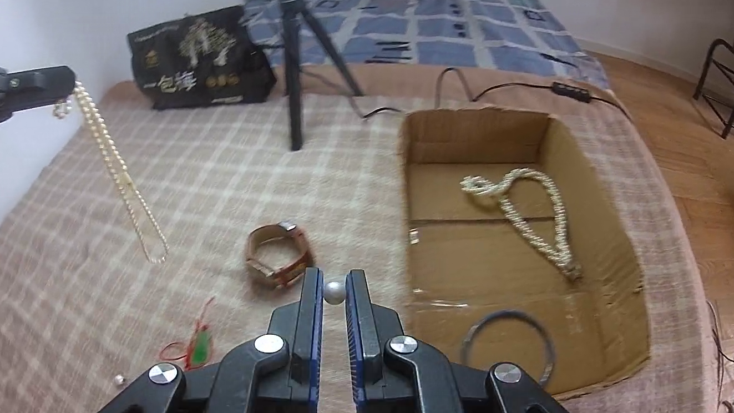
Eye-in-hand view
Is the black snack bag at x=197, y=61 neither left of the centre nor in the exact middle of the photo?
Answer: no
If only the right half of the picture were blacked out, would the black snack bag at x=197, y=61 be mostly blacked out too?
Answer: no
